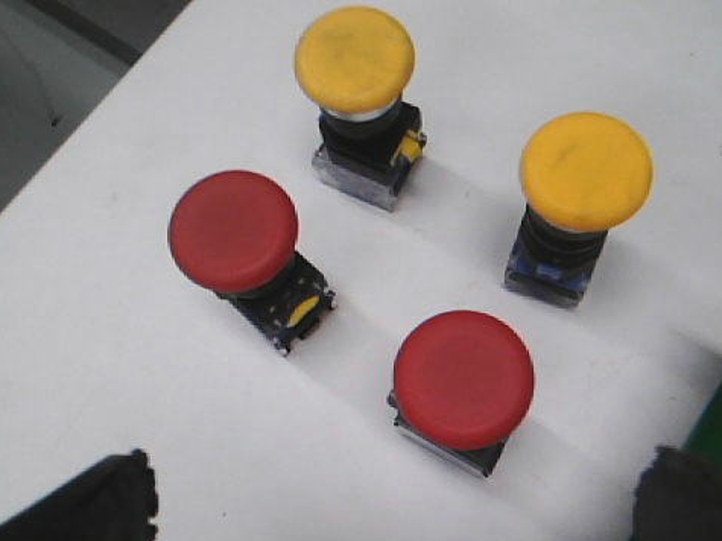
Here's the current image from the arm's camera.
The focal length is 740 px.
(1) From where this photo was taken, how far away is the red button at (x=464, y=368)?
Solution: roughly 0.200 metres
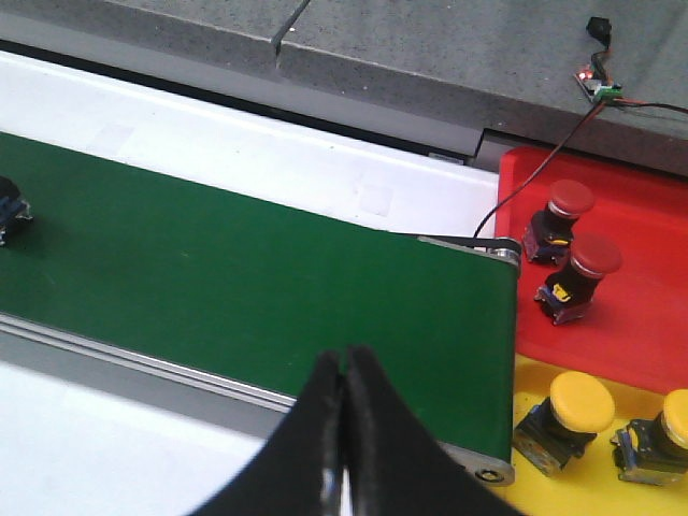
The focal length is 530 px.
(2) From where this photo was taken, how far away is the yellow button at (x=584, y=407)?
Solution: roughly 0.309 metres
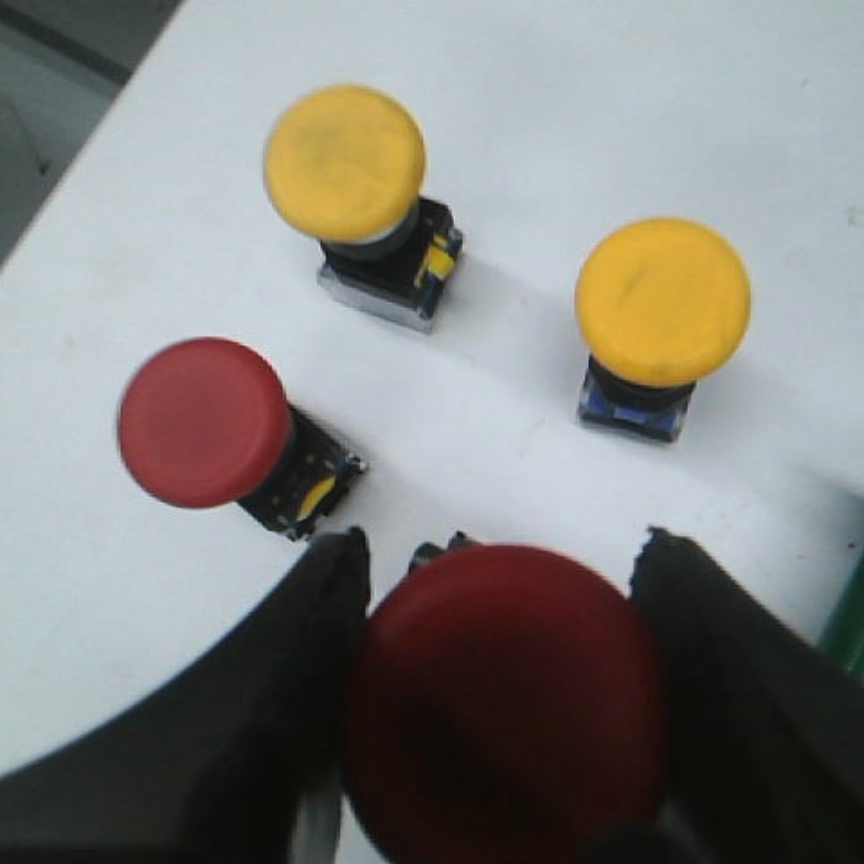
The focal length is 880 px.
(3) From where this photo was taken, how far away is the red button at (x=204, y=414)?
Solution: roughly 0.195 metres
